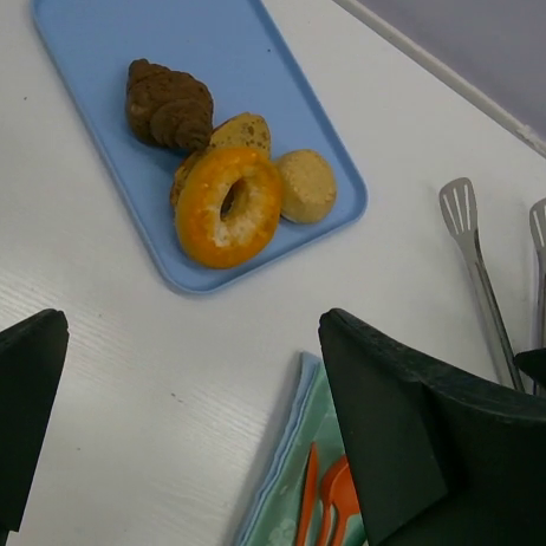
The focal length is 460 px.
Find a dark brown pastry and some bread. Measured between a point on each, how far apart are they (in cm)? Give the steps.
Dark brown pastry: at (169, 105), depth ≈ 34.4 cm
Bread: at (306, 173), depth ≈ 38.6 cm
Difference in the image plane ≈ 11.8 cm
Depth difference = 38.6 - 34.4 = 4.2 cm
Total distance = √(difference in the image plane² + depth difference²) = √(11.8² + 4.2²) = 12.5 cm
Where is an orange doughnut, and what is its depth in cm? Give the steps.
Position in the image: (220, 241)
Edges: (228, 148), (228, 267)
Apparent size = 267 - 148 = 119 px
Physical size ≈ 8.9 cm
Depth = focal length × physical size / apparent size = 460 × 8.9 / 119 = 34.4 cm
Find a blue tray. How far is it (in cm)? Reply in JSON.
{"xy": [209, 28], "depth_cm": 44.3}
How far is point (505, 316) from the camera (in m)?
0.47
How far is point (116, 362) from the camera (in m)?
0.34
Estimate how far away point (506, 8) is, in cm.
47.6
